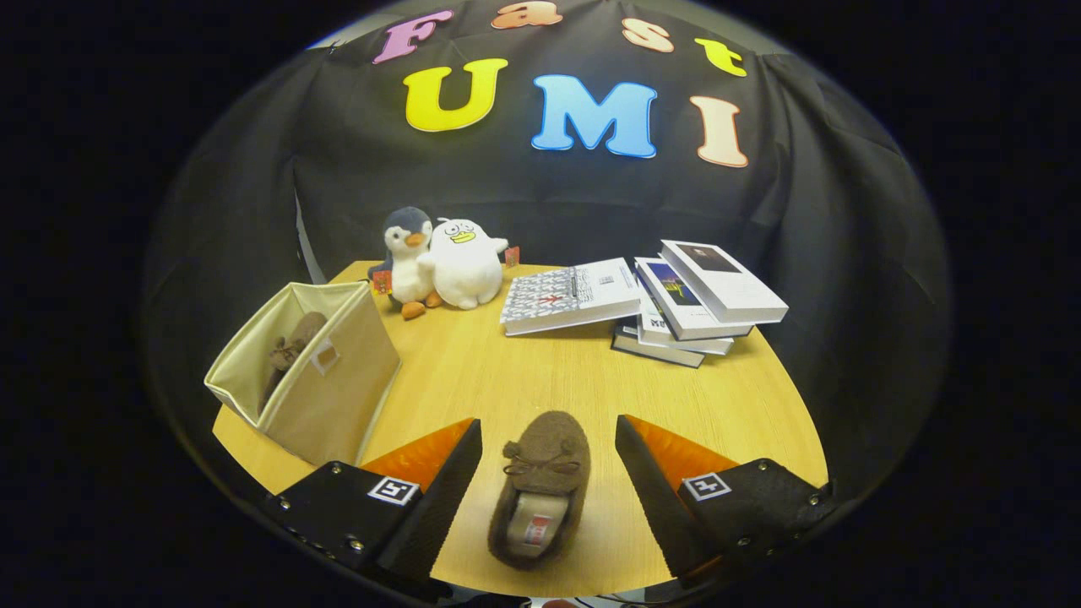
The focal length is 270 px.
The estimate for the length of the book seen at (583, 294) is 23.7 cm.
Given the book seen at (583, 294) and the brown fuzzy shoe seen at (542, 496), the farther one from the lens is the book.
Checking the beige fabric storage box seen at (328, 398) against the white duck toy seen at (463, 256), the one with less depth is the beige fabric storage box.
